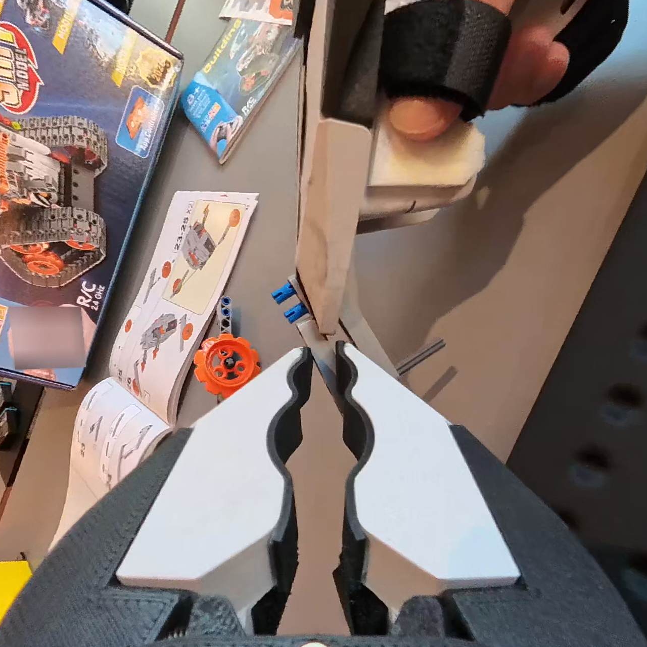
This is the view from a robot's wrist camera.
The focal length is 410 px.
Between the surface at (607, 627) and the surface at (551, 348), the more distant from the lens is the surface at (551, 348).
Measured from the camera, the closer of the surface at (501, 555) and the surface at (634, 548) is the surface at (501, 555).
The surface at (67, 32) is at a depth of 37.1cm.
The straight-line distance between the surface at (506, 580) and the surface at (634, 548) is 8.4cm.
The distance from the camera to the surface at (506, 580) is 5.8cm.
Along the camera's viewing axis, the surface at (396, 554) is 6.2cm out.
